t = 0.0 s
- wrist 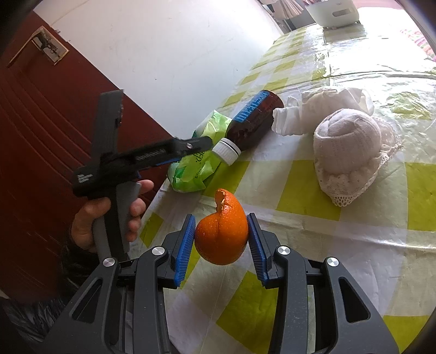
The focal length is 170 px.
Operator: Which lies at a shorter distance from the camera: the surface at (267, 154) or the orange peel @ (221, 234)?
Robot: orange peel @ (221, 234)
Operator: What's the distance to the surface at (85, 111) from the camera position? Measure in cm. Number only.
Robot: 25.2
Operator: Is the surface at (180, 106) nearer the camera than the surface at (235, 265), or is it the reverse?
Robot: surface at (235, 265)
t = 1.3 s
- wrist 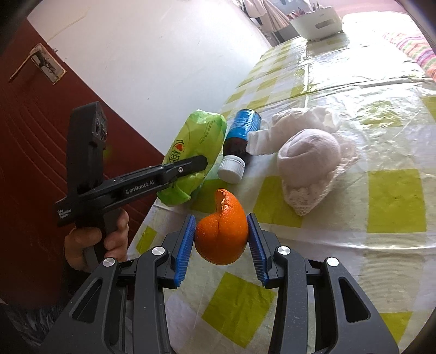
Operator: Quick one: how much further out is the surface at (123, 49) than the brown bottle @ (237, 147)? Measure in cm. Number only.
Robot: 22.2
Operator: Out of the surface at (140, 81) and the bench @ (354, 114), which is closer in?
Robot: bench @ (354, 114)
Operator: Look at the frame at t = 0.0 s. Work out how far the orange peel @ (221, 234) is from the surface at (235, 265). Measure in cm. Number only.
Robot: 5.2
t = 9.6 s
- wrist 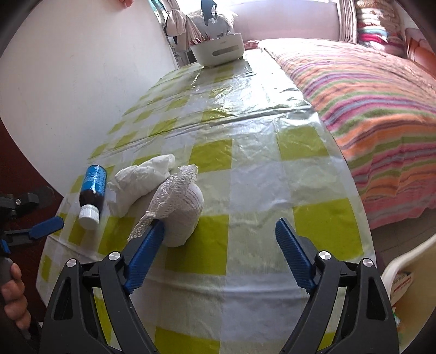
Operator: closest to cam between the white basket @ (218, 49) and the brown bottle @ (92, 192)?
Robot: brown bottle
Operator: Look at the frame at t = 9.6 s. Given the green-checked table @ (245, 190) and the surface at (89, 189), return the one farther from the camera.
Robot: surface at (89, 189)
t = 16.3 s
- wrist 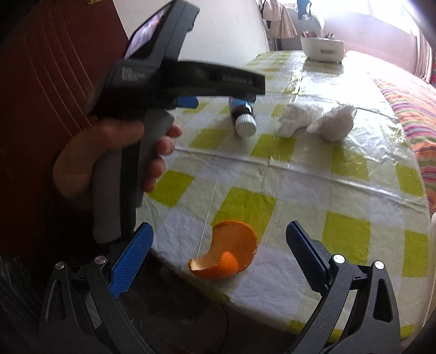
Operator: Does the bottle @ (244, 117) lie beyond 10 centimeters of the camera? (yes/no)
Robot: Yes.
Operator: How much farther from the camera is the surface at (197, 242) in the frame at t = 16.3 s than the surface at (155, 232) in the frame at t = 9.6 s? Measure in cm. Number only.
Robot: 7.0
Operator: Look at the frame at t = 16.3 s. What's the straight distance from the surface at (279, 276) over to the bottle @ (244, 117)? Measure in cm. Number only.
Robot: 21.7
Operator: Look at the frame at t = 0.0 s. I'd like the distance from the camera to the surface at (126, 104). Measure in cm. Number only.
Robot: 29.9
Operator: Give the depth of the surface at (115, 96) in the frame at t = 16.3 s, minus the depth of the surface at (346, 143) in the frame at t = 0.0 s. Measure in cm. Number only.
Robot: -2.3
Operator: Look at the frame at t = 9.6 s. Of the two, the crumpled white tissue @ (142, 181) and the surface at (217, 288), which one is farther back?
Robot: crumpled white tissue @ (142, 181)
